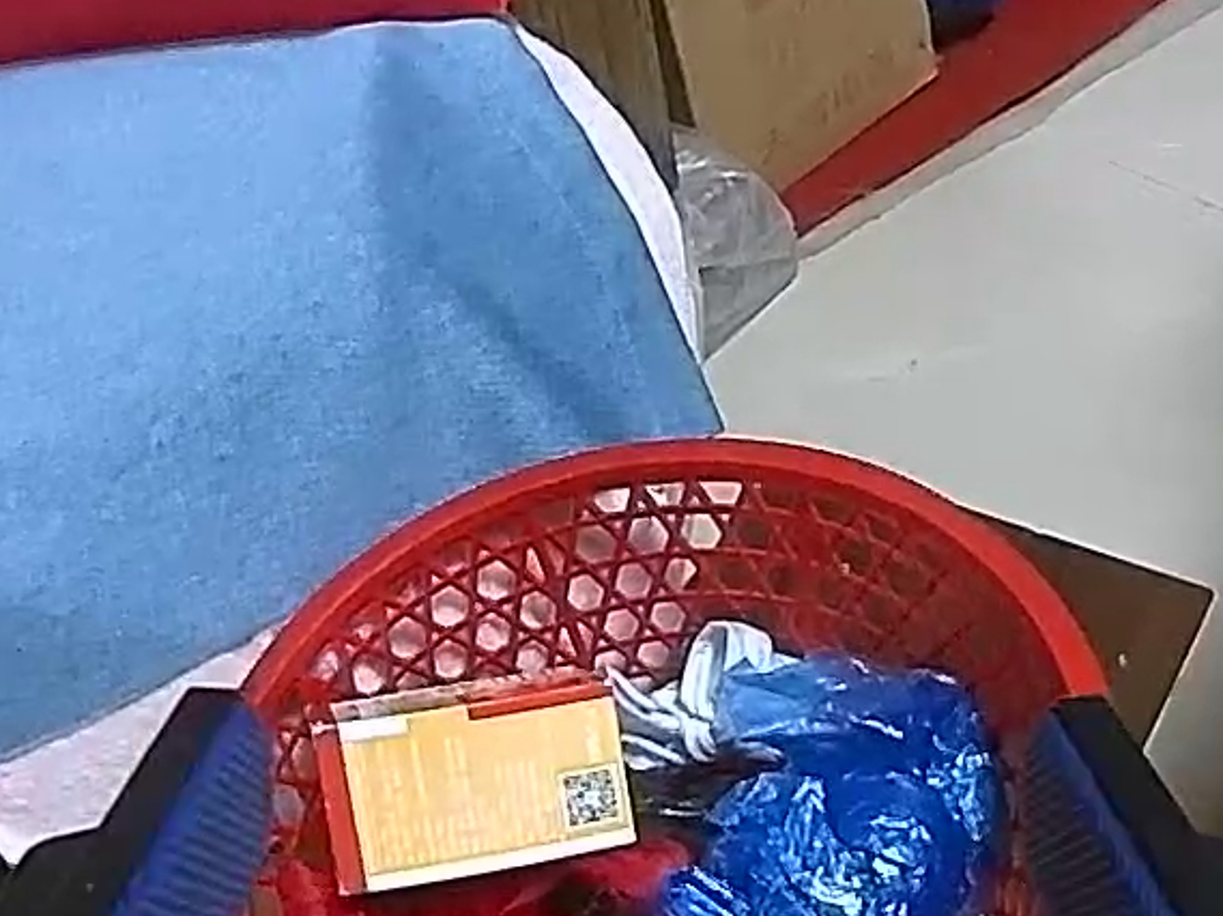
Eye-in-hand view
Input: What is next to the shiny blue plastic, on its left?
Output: A box with a yellowish side and a square black-and-white code is to the left of the blue plastic.
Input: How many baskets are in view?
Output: There is one basket in view.
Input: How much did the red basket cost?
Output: The photo doesn't show what the basket cost, so I can't tell.
